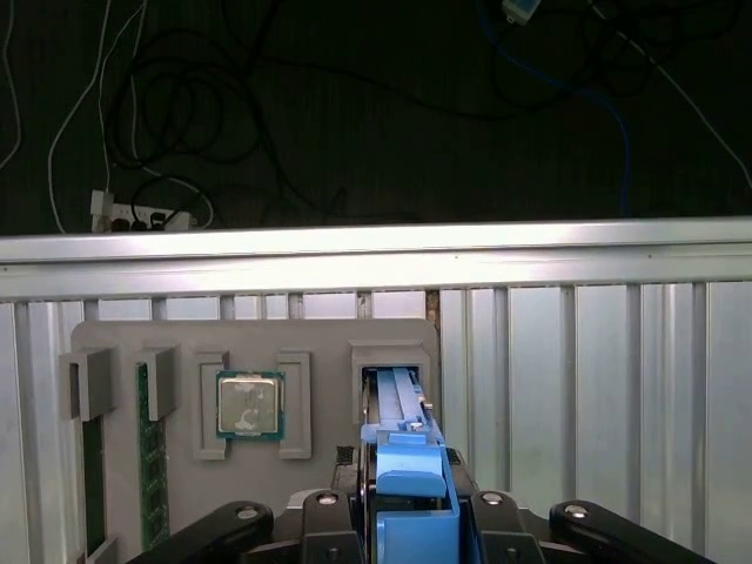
(1) Sweeping a sheet leftward across the whole view, which ends up covered first: the processor or the disk?
Solution: The disk.
(2) Tapping the processor on its right side as the camera sees it: will that move the processor away from the disk?
Solution: Yes.
